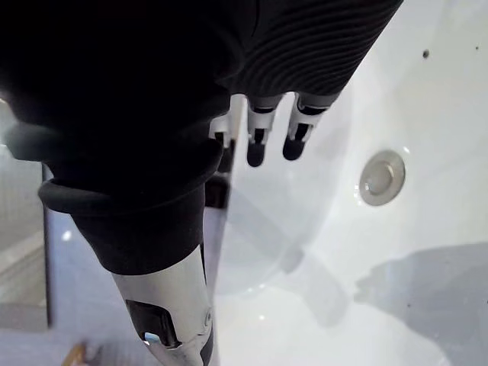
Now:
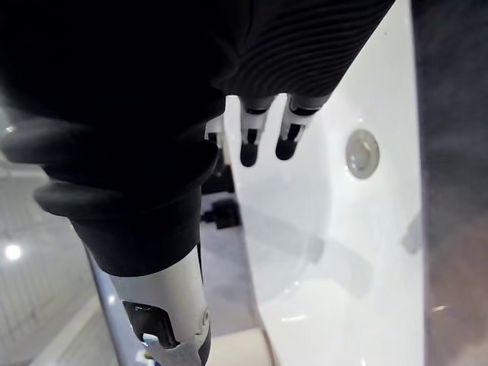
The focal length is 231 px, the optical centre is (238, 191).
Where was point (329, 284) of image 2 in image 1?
[295, 300]
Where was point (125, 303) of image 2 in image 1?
on the gripper
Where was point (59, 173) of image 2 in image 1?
on the gripper
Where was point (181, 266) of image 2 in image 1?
on the gripper
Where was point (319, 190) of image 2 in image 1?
[320, 201]
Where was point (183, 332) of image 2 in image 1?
on the gripper
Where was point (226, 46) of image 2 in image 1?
on the gripper
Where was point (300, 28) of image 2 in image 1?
on the gripper
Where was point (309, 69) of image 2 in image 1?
on the gripper
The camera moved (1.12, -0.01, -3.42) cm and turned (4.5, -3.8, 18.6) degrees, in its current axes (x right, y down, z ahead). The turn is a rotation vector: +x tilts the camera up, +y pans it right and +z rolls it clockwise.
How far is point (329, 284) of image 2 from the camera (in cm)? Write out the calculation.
Same point in image 1: (295, 300)
Lens distortion: small
Corrected for the turn = (295, 300) rotated by (-4.5, 3.8, -18.6) degrees = (351, 297)
Parallax in x = 351 - 329 = 22 px
Pixels from centre = 351 - 238 = 113 px
Depth = (focal length · move right - pixels from centre · move ahead) / parallax = (231 · 1.12 - 113 · (-3.42)) / 22 = (258.72 - (-386.46)) / 22 = 645.18 / 22 = 29.3 cm
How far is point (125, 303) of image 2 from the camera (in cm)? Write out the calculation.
Same point in image 1: it moves with the camera, so can't triangulate
Depth ≈ 6.7 cm
